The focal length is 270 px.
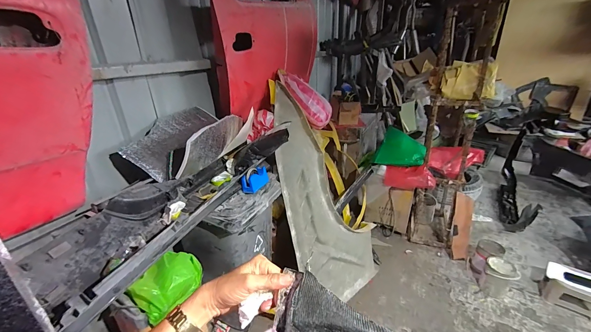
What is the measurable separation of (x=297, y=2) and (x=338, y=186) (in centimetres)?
144.8

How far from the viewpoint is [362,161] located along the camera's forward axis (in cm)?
250.6

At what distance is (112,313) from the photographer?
1162mm

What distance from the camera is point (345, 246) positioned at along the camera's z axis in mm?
1799

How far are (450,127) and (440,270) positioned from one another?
117.6 centimetres

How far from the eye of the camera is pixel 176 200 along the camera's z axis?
45.31 inches

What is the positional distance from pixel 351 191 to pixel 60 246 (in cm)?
166.9

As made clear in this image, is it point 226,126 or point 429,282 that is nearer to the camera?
point 226,126

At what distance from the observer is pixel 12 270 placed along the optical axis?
0.627m

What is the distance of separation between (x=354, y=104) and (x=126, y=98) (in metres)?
1.673

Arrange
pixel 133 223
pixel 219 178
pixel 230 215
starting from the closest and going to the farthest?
pixel 133 223 → pixel 230 215 → pixel 219 178

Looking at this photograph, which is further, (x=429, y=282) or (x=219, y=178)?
(x=429, y=282)

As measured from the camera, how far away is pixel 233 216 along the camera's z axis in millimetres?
1214

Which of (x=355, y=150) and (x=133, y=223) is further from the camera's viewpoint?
(x=355, y=150)

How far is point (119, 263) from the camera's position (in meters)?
0.870

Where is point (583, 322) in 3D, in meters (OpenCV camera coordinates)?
(1.736, 0.945, 1.629)

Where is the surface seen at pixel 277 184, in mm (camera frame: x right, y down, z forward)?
(-98, 106, 1509)

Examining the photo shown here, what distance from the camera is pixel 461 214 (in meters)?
2.062

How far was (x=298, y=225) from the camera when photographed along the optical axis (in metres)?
1.556

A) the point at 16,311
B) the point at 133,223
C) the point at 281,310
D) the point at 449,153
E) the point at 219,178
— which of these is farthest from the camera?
the point at 449,153

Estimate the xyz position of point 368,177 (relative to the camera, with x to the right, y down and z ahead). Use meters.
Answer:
(0.609, 0.099, 2.245)

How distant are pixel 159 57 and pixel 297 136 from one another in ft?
2.608

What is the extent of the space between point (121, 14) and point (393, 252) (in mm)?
2284
